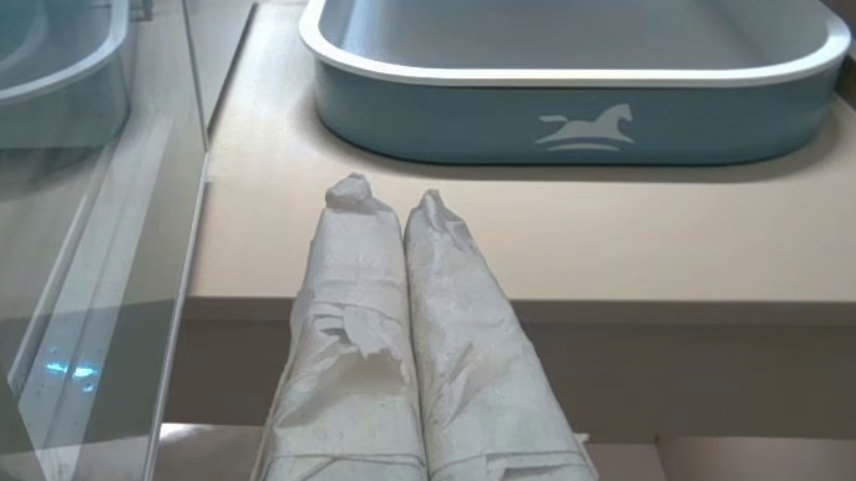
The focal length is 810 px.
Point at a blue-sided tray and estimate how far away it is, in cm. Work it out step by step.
Pixel: (576, 116)
Edges: (303, 44), (851, 44)
Apparent span = 851 - 303 = 548 px
Real span ~ 33.3 cm
Depth = focal length * real span / apparent span = 810 * 33.3 / 548 = 49.2 cm
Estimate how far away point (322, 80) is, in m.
0.530
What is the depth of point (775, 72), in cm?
45.7
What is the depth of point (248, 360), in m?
0.436
